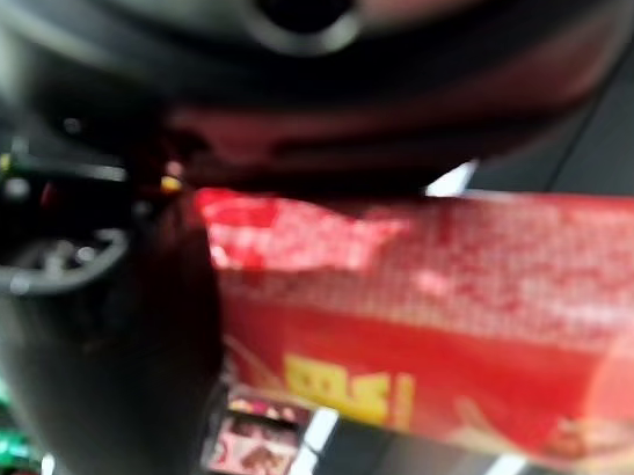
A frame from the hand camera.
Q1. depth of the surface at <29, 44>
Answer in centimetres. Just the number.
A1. 4.4

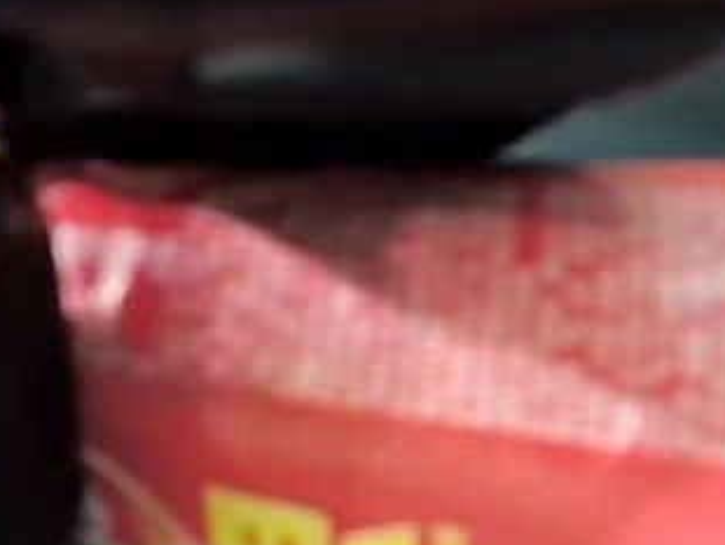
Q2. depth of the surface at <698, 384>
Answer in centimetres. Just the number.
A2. 7.0

